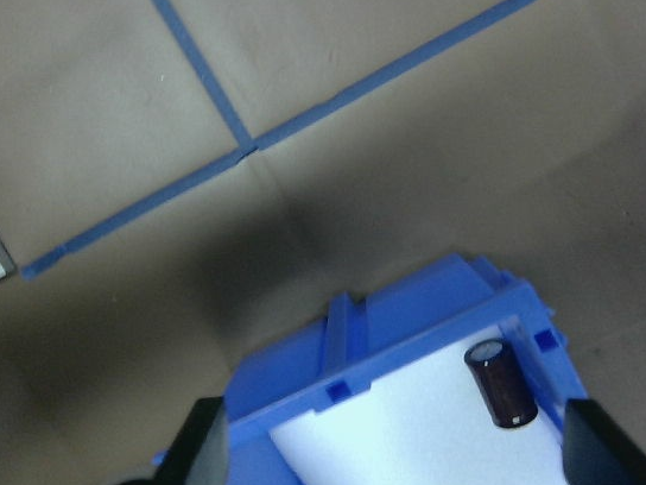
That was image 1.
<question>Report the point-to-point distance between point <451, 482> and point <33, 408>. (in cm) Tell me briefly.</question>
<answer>I'd say 31.6 cm.</answer>
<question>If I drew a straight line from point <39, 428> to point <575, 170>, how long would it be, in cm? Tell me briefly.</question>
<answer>approx 43.3 cm</answer>
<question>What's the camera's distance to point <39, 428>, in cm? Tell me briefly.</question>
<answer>It's roughly 42.7 cm from the lens.</answer>
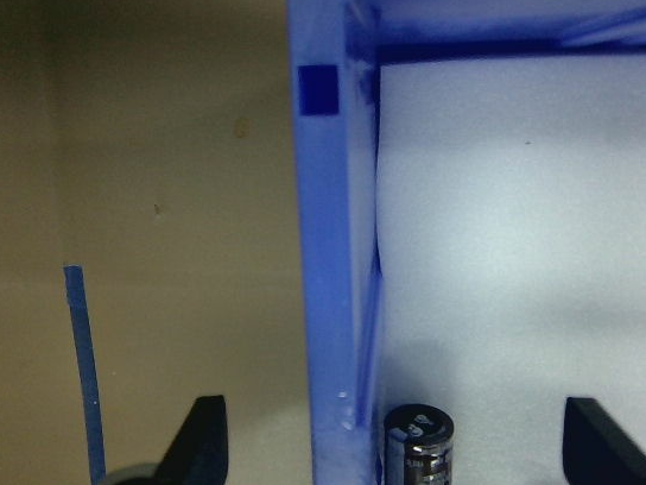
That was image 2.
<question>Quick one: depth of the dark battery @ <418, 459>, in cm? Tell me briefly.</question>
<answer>Estimated at 23.3 cm.</answer>
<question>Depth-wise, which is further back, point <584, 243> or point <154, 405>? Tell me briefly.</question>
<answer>Point <154, 405> is the farther one.</answer>
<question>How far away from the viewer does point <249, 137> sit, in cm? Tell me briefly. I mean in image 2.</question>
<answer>Roughly 25.6 cm.</answer>
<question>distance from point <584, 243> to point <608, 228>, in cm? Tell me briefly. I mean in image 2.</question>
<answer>Roughly 1.1 cm.</answer>
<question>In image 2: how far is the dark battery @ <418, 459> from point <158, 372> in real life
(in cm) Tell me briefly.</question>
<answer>About 14.3 cm apart.</answer>
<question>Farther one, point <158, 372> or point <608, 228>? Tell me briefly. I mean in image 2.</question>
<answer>My answer is point <158, 372>.</answer>
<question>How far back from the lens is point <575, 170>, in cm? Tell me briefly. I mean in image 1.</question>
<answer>36.2 cm from the camera.</answer>
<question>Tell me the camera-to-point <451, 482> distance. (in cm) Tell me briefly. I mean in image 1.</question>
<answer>Depth: 39.5 cm.</answer>
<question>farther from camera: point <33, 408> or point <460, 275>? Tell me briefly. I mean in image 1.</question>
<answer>Point <33, 408> is further.</answer>
